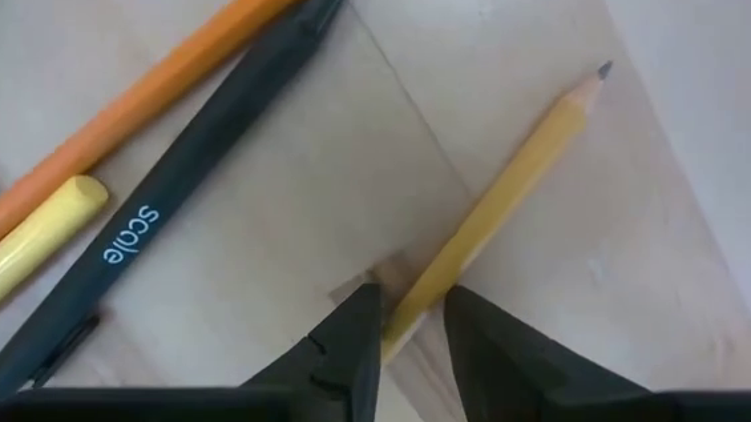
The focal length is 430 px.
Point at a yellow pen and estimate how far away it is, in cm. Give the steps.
Position in the image: (21, 242)
Endpoints: (2, 240), (31, 272)
Size in pixels = √((31 - 2)² + (272 - 240)²) = 43 px
True size ≈ 1.0 cm
Distance from the camera = focal length × true size / size in pixels = 430 × 1.0 / 43 = 10.0 cm
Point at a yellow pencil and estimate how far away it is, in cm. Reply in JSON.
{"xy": [500, 201], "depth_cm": 10.4}
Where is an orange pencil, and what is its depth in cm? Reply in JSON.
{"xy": [134, 109], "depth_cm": 9.8}
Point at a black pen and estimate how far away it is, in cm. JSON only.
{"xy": [148, 213], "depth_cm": 10.1}
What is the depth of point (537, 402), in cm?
6.0
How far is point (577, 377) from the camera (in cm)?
6.1
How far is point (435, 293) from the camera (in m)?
0.11
